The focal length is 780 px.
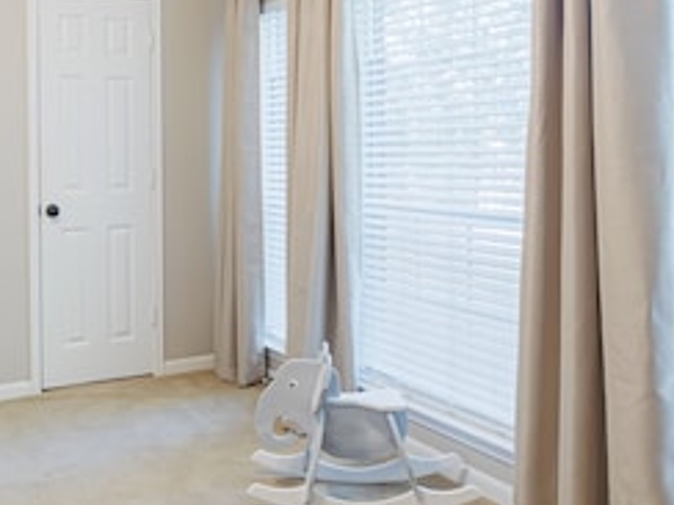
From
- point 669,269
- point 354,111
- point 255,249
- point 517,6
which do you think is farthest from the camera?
point 255,249

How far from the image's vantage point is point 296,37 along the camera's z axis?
344cm

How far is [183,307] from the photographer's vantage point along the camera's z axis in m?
4.26

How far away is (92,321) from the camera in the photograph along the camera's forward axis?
394 cm

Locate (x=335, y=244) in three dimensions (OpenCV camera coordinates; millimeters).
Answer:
(-31, -47, 3400)

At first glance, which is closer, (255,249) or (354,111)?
(354,111)

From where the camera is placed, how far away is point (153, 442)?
10.7ft

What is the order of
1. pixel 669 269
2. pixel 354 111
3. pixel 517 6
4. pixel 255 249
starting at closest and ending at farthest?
pixel 669 269, pixel 517 6, pixel 354 111, pixel 255 249

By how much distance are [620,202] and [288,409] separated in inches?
49.2

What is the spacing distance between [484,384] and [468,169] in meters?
0.76

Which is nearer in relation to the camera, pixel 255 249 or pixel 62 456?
pixel 62 456

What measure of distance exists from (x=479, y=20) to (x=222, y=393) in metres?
2.19

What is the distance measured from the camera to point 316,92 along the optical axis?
335 centimetres

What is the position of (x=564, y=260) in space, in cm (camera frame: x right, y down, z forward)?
(62, 1, 239)

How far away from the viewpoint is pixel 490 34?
9.06 ft

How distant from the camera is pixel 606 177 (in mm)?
2263

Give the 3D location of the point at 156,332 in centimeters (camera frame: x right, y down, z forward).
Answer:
(-99, 43, 416)

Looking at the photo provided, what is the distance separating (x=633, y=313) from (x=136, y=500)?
5.54 feet

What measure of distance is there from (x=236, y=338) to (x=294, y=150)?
110 centimetres

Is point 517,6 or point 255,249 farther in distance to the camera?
point 255,249

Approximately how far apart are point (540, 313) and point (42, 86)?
252cm

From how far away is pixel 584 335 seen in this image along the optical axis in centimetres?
237

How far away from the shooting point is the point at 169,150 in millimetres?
4098
